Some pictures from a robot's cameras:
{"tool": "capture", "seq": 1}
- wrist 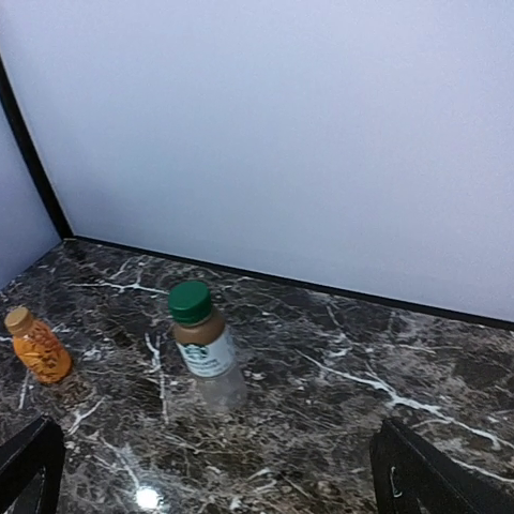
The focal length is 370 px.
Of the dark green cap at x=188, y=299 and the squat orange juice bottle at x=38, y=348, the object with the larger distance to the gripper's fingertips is the squat orange juice bottle.
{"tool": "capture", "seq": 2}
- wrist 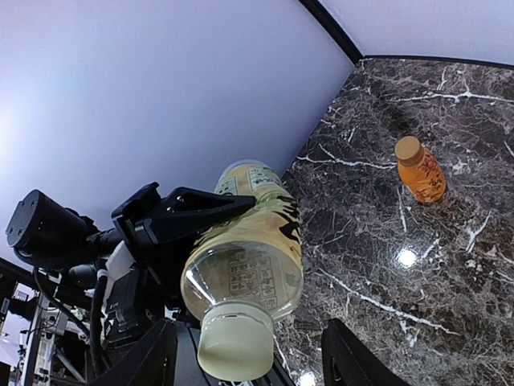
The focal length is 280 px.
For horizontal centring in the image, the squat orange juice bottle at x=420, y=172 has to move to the left.
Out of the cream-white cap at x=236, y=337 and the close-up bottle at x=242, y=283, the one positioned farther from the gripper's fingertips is the close-up bottle.
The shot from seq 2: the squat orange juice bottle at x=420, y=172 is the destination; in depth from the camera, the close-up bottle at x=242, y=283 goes farther
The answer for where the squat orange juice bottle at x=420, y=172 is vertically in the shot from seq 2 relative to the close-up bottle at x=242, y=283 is up.
